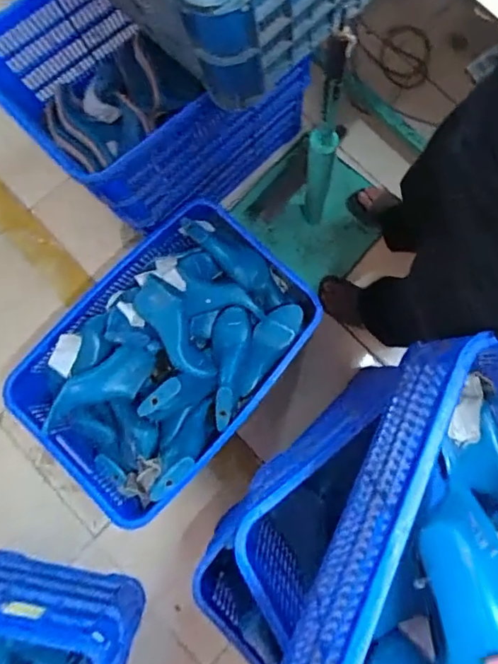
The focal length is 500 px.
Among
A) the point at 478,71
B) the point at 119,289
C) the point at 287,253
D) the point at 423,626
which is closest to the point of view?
the point at 478,71

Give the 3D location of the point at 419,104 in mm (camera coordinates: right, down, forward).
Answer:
(608, -815, 1554)

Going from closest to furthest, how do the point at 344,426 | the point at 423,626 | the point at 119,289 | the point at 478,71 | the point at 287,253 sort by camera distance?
the point at 478,71 → the point at 423,626 → the point at 344,426 → the point at 119,289 → the point at 287,253

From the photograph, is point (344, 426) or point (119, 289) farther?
point (119, 289)

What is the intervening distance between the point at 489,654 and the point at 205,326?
2.814 ft

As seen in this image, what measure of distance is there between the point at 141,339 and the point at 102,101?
1.754ft

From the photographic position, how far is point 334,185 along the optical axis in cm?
148.1

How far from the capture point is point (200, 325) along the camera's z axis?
1.26 meters

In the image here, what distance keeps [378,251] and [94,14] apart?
3.229 feet

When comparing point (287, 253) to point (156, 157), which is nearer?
point (156, 157)

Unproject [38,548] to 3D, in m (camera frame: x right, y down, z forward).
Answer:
(-0.523, 0.512, 1.589)

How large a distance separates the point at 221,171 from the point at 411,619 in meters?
1.05

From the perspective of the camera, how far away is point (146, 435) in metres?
1.22

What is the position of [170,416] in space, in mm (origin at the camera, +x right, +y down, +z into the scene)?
(-159, 158, 1232)

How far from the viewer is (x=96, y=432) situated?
4.137 feet

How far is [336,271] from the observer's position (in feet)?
4.83

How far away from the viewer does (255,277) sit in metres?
1.20

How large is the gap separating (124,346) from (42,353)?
0.563ft

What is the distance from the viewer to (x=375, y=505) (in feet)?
2.17

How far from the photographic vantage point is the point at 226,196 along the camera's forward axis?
145.6 centimetres

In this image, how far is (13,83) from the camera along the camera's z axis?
3.563 ft

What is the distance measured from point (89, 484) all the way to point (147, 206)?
1.967 ft

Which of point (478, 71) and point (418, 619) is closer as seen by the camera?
point (478, 71)
